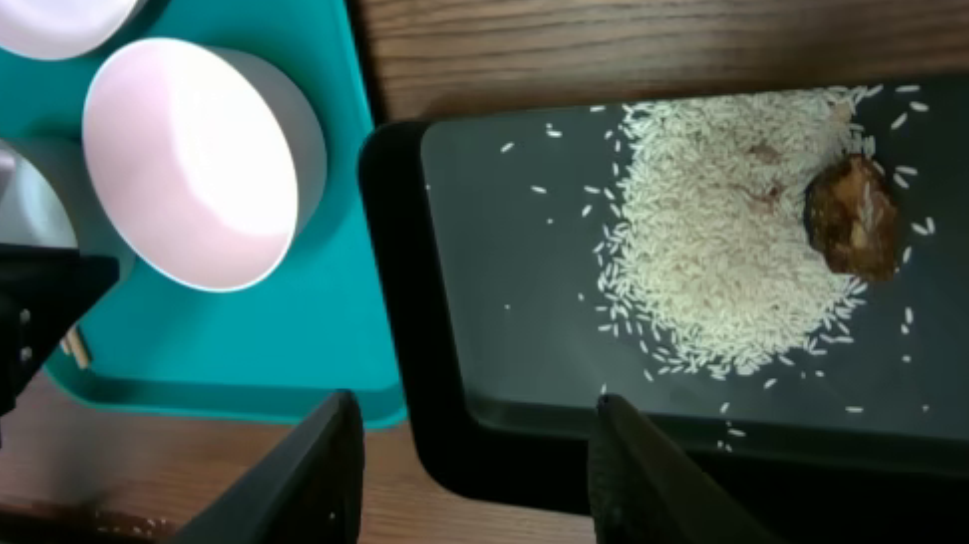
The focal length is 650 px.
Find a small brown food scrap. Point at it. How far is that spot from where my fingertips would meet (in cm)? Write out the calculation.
Where the fingertips would meet: pixel (471, 428), depth ≈ 9.5 cm
Small brown food scrap: pixel (852, 214), depth ≈ 22.5 cm
Ahead = object depth - fingertip depth = 22.5 - 9.5 = 13.0 cm
Right of the fingertips ≈ 13.3 cm
Down from the fingertips ≈ -2.7 cm
Straight-line distance = √(ahead² + right² + down²) = √(13.0² + 13.3² + (-2.7)²) = 18.8 cm
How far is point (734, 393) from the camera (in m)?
0.287
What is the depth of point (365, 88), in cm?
29.1
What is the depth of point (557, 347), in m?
0.311
